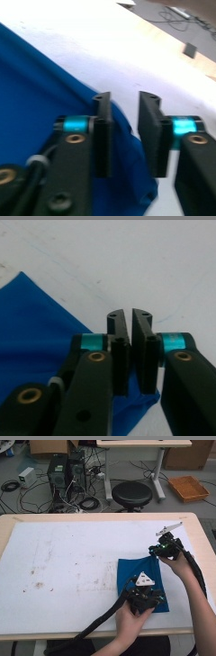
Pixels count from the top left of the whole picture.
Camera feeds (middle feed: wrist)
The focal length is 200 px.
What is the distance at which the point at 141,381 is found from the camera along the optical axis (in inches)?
3.57

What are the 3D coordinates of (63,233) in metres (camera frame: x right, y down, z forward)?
(-0.050, -0.106, 0.218)

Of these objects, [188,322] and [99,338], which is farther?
[188,322]

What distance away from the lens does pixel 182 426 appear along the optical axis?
62 mm

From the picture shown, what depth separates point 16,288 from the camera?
0.182 meters

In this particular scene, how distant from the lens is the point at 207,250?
213 millimetres

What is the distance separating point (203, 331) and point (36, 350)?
0.146 meters

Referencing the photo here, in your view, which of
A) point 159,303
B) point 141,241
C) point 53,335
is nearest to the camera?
point 53,335

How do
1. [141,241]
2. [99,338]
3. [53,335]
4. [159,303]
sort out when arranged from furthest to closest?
[141,241], [159,303], [53,335], [99,338]

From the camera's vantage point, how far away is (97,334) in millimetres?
91

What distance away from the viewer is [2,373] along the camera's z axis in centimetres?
15.4

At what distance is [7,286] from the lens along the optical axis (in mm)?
183

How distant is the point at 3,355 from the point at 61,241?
0.437 feet

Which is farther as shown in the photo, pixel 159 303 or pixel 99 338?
pixel 159 303

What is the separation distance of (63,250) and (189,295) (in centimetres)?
13.8

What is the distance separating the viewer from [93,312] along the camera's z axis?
0.593ft

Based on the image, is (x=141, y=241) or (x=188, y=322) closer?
(x=188, y=322)

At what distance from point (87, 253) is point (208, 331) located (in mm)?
142

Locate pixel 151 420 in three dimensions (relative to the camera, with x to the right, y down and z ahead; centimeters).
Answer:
(3.3, 7.0, 14.7)

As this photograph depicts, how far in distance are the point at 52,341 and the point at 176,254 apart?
0.518 feet

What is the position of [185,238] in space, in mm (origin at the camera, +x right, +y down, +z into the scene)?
(87, -101, 219)

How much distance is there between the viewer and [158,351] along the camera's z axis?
0.084 meters

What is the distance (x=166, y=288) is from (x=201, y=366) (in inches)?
5.44
